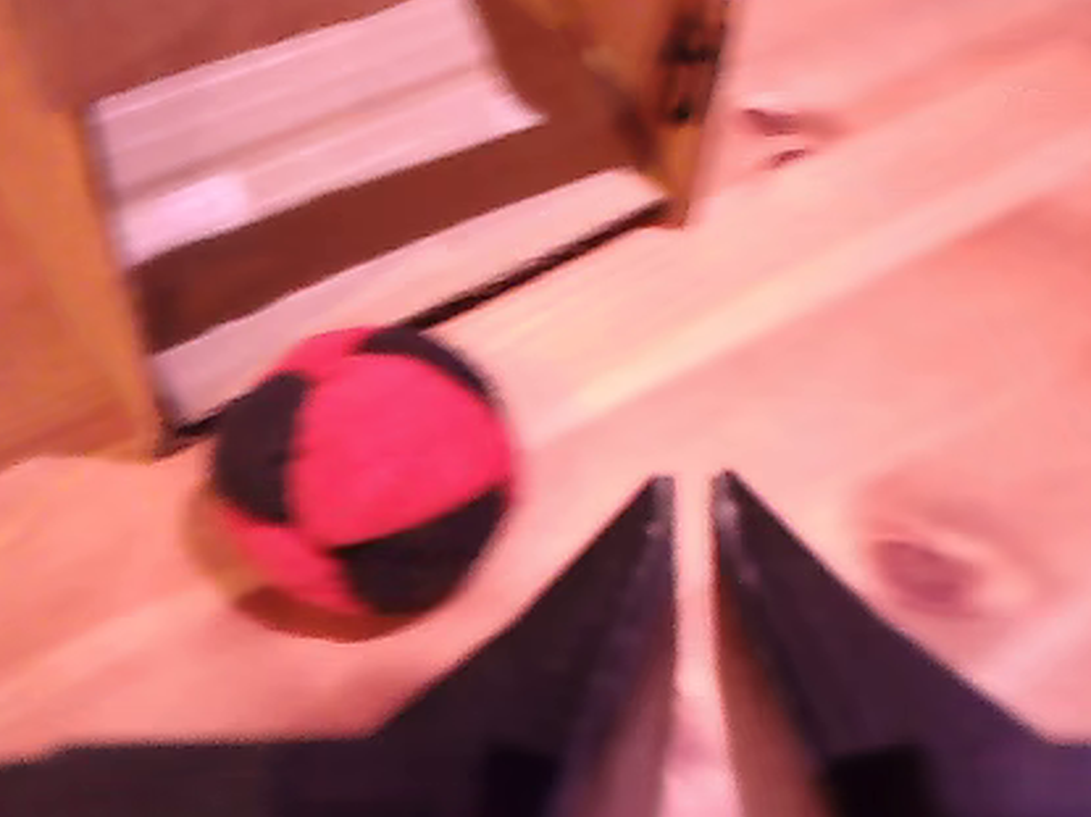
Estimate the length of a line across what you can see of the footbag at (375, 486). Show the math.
Actual size ≈ 5.5 cm
Edge pixels: (274, 370), (459, 584)
Apparent size = √((459 − 274)² + (584 − 370)²) = 283 px
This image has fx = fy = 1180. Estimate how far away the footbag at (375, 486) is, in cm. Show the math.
Depth = focal length × actual size ÷ apparent size = 1180 × 5.5 ÷ 283 = 22.9 cm
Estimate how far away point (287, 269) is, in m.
0.276
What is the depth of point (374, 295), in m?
0.283
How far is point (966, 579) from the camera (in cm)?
26.4
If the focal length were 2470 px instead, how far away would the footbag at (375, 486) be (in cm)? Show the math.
Depth = focal length × actual size ÷ apparent size = 2470 × 5.5 ÷ 283 = 48.0 cm
